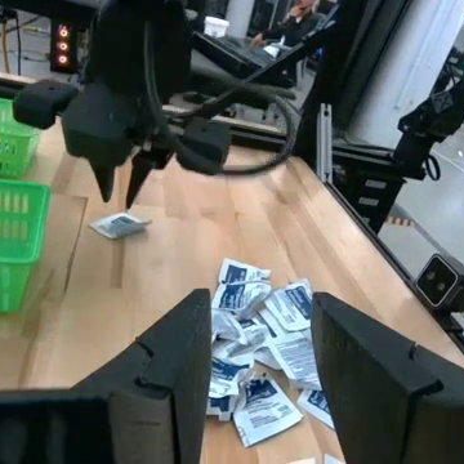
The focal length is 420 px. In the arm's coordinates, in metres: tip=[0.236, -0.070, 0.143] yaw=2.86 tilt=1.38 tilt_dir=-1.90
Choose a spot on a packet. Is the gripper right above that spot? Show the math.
Packet: at (119, 226)
Going straight down, the gripper lands: below the picture
Offset right in the picture ≈ -0.088 m
Offset up in the picture ≈ 0.307 m
Picture right, in the arm's axes = (cos(yaw), sin(yaw)) = (cos(2.86), sin(2.86)) = (-0.961, 0.278)
Picture up, in the arm's axes = (-sin(yaw), cos(yaw)) = (-0.278, -0.961)
Move = offset right × picture right + offset up × picture up = -0.088 × (-0.961, 0.278) + 0.307 × (-0.278, -0.961) = (-0.001, -0.319) m
New position = tip + move = (0.236, -0.070) + (-0.001, -0.319) = (0.235, -0.389) m
Length of the move = √((-0.001)² + (-0.319)²) = 0.319 m
Lined up (within 0.02 m)? 0.319 ≥ 0.02, so no
